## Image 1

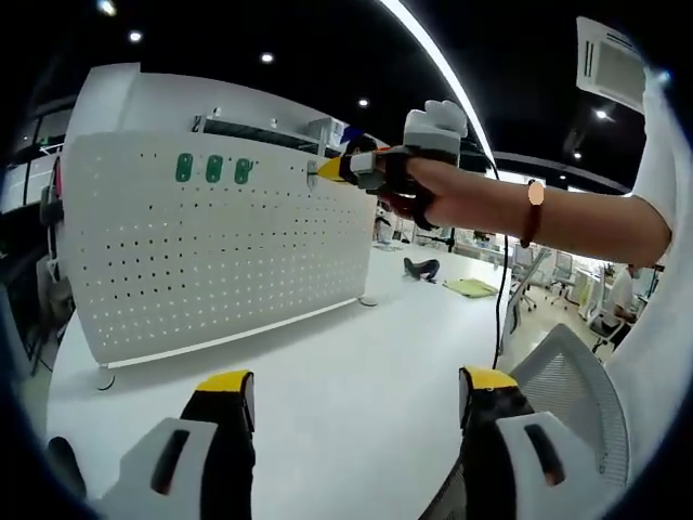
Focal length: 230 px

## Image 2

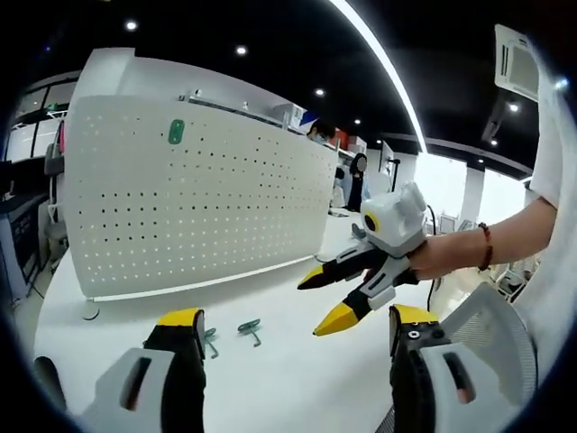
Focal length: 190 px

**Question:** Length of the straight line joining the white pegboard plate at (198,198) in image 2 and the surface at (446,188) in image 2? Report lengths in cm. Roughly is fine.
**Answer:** About 610 centimeters.

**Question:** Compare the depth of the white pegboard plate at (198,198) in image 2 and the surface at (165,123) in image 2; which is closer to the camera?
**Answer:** The surface at (165,123) in image 2.

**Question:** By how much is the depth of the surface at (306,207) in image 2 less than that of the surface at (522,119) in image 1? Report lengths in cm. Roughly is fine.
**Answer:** 184 centimeters.

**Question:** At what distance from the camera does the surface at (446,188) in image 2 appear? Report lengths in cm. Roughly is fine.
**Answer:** About 417 centimeters.

